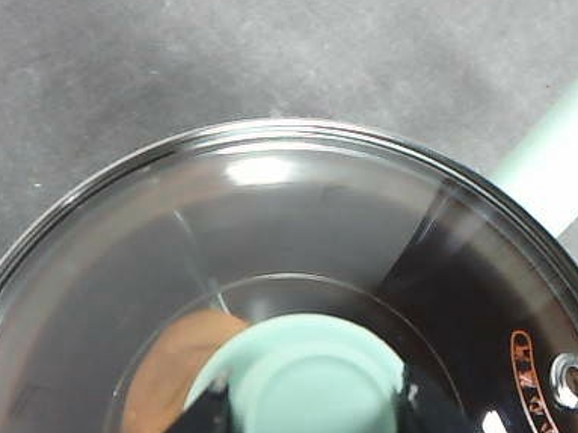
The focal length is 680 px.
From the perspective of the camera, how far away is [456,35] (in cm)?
36.3

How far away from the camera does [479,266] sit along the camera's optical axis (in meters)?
0.17

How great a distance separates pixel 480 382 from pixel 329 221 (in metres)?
0.06

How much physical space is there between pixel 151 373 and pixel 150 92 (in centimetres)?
20.1

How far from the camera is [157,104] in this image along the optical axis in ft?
1.12

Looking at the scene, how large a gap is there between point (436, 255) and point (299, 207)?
38mm

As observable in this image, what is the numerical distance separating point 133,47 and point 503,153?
7.59 inches

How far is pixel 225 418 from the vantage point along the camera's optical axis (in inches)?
4.25

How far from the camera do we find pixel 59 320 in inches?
6.44

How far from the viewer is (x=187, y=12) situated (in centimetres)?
36.0

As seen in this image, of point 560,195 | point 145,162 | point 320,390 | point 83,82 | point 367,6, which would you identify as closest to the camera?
point 320,390

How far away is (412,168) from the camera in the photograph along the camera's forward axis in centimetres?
17.2

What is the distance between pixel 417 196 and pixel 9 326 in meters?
0.10

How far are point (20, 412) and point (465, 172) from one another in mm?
120

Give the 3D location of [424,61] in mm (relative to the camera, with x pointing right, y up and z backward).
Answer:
(71, 81, -356)

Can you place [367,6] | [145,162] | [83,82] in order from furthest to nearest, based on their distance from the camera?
[367,6], [83,82], [145,162]

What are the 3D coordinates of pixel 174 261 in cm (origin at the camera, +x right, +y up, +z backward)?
(-2.9, -1.2, -17.5)

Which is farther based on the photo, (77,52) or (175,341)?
(77,52)

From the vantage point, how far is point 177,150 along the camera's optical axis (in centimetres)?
16.7

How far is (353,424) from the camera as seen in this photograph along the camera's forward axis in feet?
0.34

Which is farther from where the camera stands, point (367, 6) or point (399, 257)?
point (367, 6)

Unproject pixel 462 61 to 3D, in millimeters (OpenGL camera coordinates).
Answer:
(91, 81, -357)
